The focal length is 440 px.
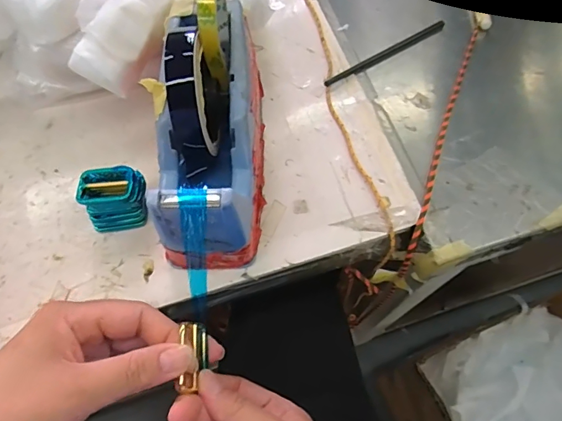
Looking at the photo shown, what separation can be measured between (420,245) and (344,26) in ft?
0.796

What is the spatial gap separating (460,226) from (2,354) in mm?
333

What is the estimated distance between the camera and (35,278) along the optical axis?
361 millimetres

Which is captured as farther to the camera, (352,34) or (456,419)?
(456,419)

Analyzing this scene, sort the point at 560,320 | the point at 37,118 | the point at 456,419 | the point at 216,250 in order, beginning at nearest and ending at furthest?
the point at 216,250
the point at 37,118
the point at 456,419
the point at 560,320

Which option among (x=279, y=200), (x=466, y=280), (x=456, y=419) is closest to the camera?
(x=279, y=200)

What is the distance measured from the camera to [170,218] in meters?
0.293

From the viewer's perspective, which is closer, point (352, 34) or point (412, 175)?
point (412, 175)

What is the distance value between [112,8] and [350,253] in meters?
0.282

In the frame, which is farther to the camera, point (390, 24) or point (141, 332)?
point (390, 24)

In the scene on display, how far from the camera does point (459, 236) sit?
0.362 m

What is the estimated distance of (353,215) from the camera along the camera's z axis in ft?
1.219

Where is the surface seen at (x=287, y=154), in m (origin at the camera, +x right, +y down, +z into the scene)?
(0.006, -0.051, 0.402)

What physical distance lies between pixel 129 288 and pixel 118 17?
0.219 metres

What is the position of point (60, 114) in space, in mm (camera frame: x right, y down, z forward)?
(-213, -93, 426)

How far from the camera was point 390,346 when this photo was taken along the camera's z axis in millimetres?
1050

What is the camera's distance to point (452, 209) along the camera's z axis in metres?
0.371

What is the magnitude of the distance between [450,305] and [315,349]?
0.566 m

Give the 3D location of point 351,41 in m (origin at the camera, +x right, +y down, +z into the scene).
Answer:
(0.071, -0.171, 0.446)

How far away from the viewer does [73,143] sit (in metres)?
0.410

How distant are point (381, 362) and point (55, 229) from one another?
33.66 inches

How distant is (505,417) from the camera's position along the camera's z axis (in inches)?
26.80

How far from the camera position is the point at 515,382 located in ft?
2.198
